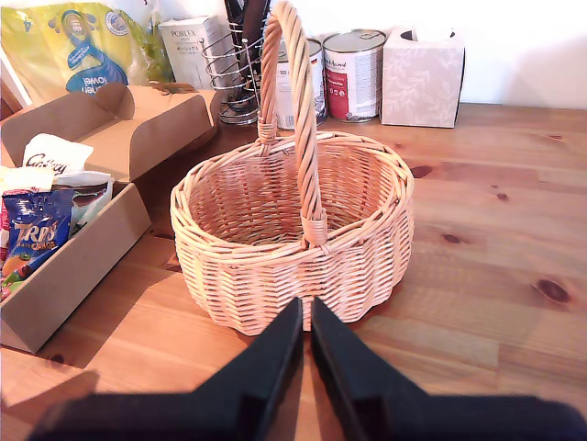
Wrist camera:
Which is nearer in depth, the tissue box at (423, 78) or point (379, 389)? point (379, 389)
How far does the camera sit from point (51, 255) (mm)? 426
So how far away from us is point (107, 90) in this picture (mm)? 706
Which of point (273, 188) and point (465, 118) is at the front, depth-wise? point (273, 188)
